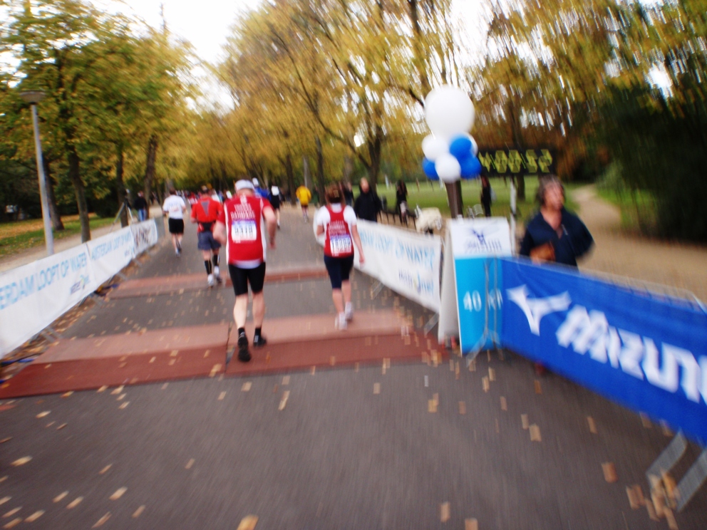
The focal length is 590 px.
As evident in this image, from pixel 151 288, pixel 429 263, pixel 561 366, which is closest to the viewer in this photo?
pixel 561 366

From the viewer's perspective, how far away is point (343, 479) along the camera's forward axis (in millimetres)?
3826

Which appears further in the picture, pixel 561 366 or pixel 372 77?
pixel 372 77

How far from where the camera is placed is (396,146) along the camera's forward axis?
25.8m

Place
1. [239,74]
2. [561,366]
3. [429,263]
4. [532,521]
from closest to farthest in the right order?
[532,521] → [561,366] → [429,263] → [239,74]

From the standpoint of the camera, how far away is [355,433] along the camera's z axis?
14.9 feet

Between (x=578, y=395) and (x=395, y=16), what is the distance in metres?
13.2

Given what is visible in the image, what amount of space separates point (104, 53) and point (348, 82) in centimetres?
722

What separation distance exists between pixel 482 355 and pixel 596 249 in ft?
34.0

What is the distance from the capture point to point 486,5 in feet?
47.2

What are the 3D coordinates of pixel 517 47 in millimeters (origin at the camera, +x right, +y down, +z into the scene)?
(3936, -5240, 14250)

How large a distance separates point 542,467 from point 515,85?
12.3m

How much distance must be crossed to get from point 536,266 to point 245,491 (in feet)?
10.2

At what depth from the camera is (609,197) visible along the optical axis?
92.3 feet

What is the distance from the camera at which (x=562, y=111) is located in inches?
632

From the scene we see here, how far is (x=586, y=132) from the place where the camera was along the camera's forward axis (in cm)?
1681

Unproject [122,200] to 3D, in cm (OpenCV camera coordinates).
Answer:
(-1052, -293, 2692)

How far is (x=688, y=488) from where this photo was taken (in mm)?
3484

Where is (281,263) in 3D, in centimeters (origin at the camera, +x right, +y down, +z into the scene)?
(-184, -5, 1505)

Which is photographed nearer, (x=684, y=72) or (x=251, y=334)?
(x=251, y=334)

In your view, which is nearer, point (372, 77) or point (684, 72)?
point (684, 72)

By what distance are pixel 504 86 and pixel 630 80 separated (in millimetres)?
2911

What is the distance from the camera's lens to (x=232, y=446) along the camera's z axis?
444cm
